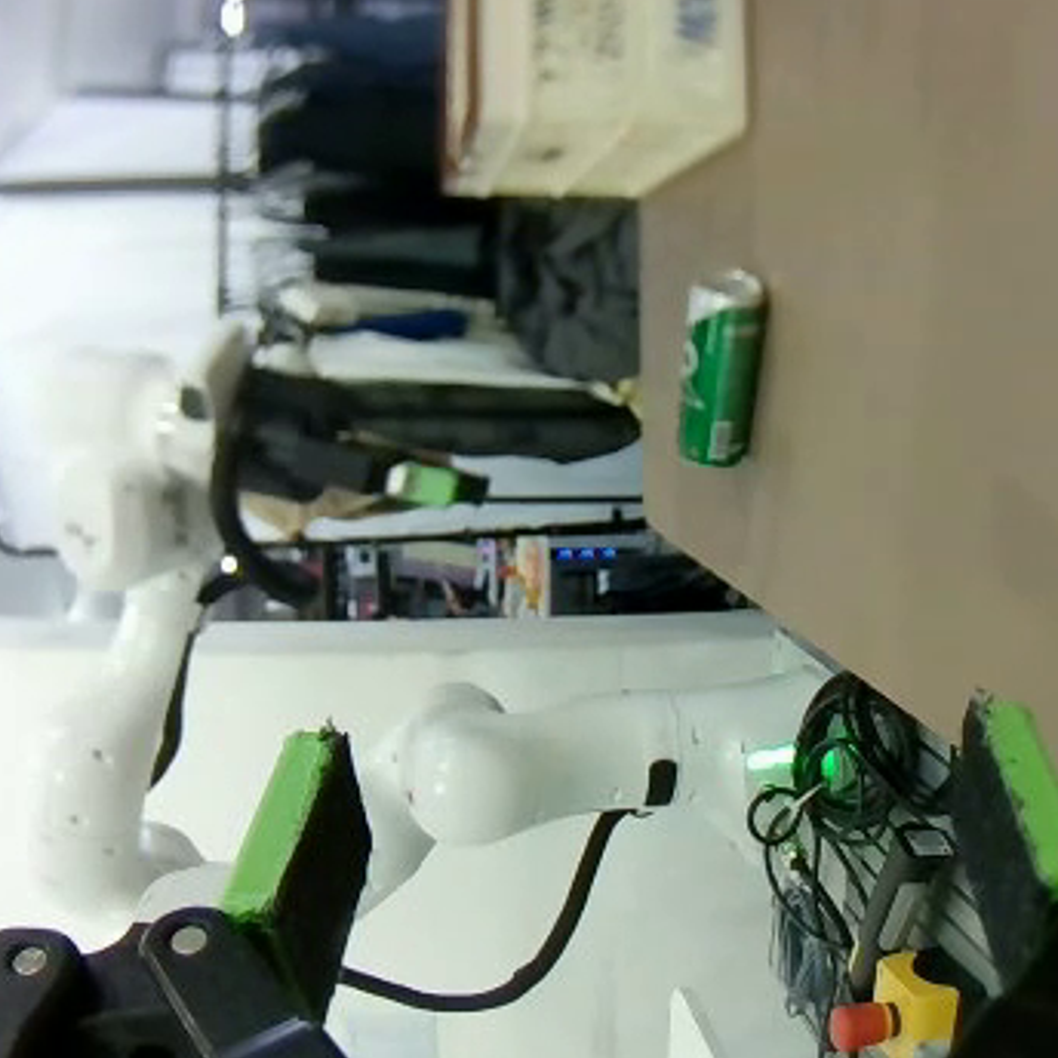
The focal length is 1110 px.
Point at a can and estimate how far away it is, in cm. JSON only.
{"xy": [730, 299], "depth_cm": 75.9}
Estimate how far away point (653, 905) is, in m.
1.990
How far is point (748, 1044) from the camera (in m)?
1.020
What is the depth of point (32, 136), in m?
2.202
